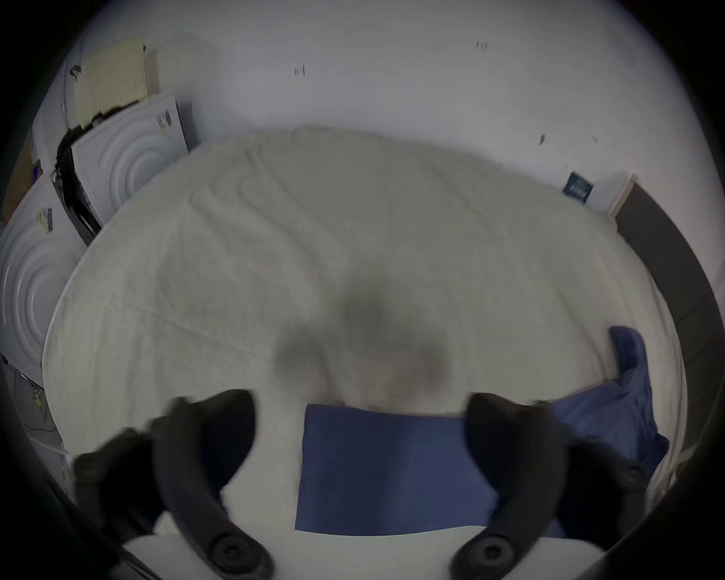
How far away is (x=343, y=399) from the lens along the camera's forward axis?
0.520ft

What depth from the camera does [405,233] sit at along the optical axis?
0.278 metres

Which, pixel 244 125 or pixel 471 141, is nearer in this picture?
pixel 471 141

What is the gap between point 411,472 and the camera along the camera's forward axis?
0.126 m

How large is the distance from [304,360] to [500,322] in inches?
8.20

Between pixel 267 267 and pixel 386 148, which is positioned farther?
pixel 386 148

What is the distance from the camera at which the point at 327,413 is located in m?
0.151

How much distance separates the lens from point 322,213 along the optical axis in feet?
0.962

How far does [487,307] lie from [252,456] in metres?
0.273

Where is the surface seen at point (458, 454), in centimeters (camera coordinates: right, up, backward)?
(7.9, -13.5, -13.3)

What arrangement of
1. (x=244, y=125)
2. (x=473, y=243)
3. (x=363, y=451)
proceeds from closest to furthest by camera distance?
(x=363, y=451), (x=473, y=243), (x=244, y=125)

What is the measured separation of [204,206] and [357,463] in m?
0.434

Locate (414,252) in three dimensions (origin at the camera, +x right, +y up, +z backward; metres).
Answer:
(0.063, 0.047, -0.257)

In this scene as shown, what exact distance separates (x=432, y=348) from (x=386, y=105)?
84.3 cm

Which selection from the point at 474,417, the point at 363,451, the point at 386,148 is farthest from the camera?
the point at 386,148

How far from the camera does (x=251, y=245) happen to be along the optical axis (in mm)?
246

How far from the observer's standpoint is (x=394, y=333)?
19.4cm

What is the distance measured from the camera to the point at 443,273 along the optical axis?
24.1 cm

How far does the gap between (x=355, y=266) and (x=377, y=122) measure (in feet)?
2.452

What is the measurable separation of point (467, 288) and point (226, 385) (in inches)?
10.58

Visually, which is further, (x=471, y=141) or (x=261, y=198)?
(x=471, y=141)

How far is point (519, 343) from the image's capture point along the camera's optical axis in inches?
7.62

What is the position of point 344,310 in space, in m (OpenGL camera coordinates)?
(-0.017, -0.018, -0.204)
